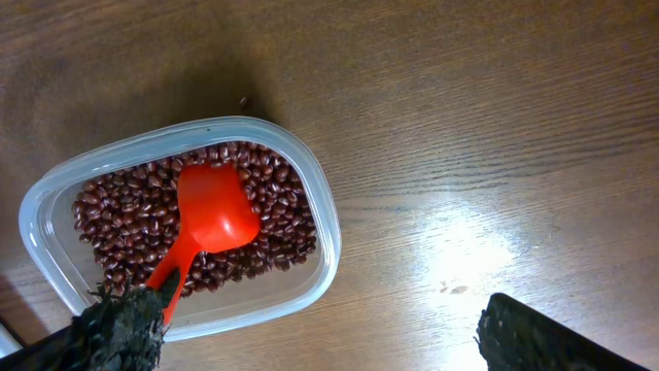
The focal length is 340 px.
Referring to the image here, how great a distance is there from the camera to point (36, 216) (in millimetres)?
170

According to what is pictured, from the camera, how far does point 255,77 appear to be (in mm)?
217

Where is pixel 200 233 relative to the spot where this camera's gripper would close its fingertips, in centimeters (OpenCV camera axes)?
(-6.8, -0.8, 8.7)

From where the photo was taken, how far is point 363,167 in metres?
0.242

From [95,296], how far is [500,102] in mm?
286

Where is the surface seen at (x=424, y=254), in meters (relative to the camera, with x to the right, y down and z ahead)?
(0.080, 0.056, 0.271)

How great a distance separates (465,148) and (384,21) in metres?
0.104

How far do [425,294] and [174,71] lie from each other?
25.8 centimetres

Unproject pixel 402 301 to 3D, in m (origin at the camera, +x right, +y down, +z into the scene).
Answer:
(0.065, 0.101, 0.288)

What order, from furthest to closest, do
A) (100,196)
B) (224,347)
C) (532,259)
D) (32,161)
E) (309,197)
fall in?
(224,347) > (532,259) > (32,161) > (100,196) > (309,197)

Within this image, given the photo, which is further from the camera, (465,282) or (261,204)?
(465,282)

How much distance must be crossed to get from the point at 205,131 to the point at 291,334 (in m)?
0.216

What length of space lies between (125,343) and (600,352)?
0.325 feet

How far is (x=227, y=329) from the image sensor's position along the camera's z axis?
199mm

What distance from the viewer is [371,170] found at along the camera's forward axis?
9.56 inches

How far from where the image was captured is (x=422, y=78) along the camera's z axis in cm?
22.0

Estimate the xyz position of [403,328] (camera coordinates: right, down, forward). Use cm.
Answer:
(6.9, 12.9, 29.9)

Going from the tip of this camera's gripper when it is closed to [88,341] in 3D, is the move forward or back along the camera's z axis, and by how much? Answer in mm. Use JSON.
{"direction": "back", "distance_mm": 29}

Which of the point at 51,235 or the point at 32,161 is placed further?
the point at 32,161

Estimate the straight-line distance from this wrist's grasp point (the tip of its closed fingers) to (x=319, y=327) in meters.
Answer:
0.222

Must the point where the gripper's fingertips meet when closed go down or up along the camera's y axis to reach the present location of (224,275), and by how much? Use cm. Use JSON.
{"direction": "down", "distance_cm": 2.5}

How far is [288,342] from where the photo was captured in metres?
0.303

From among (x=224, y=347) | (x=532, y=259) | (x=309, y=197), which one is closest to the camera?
(x=309, y=197)

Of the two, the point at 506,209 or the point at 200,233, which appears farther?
the point at 506,209

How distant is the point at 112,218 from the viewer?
0.198 m

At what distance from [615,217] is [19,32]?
0.439 metres

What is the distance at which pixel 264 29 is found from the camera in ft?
0.678
